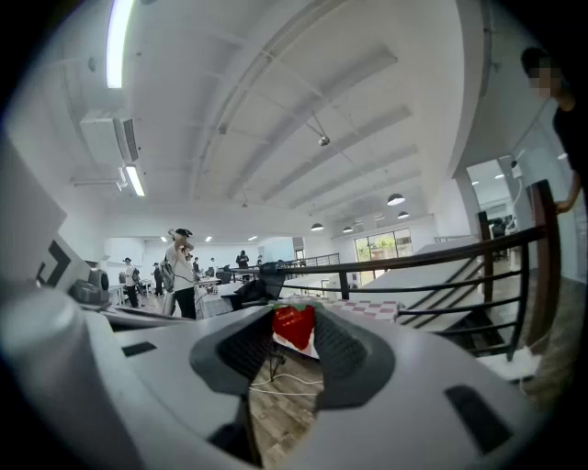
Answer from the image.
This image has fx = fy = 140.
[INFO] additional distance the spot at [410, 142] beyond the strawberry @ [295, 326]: 2.5 meters.
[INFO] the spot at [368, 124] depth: 2.3 meters.
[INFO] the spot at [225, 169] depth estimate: 3.0 meters.
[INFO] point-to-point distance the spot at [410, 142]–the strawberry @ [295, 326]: 4.6 meters.
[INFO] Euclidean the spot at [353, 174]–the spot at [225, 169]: 3.7 meters.
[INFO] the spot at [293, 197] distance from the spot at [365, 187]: 2.7 meters.
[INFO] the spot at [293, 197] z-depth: 5.1 meters.
